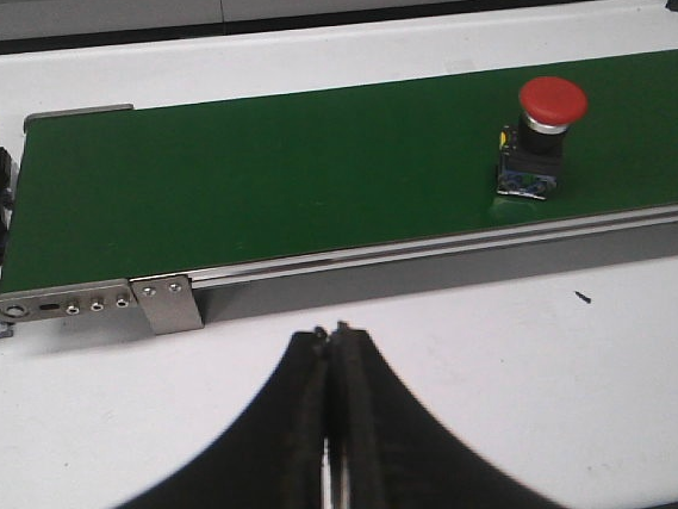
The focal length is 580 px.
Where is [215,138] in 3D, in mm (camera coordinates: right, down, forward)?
(-89, -83, 415)

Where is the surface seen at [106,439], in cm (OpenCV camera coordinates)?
(-14.4, 11.4, 36.6)

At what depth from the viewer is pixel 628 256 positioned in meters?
0.45

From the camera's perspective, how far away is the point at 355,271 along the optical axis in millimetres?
438

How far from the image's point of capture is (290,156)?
40.6 centimetres

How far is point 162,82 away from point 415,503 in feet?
1.79

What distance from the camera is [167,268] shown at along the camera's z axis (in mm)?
353

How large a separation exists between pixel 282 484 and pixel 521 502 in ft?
0.09

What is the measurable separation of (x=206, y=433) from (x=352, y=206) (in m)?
0.17

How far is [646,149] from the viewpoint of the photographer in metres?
0.41

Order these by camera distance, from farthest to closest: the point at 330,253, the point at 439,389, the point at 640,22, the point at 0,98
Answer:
the point at 640,22 > the point at 0,98 > the point at 439,389 > the point at 330,253

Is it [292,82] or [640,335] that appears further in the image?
[292,82]

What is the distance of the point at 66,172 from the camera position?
39.4cm

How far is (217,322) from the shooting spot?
1.351 feet

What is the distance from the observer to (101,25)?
567 millimetres

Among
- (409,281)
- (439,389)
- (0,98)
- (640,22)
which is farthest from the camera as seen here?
(640,22)

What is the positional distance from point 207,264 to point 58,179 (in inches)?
4.98

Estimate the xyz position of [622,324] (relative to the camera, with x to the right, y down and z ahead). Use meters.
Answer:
(0.198, 0.049, 0.418)

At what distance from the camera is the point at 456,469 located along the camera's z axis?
0.07 meters

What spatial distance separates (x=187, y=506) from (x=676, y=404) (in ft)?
1.33

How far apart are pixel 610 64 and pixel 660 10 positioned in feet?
0.77

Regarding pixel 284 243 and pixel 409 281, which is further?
pixel 409 281
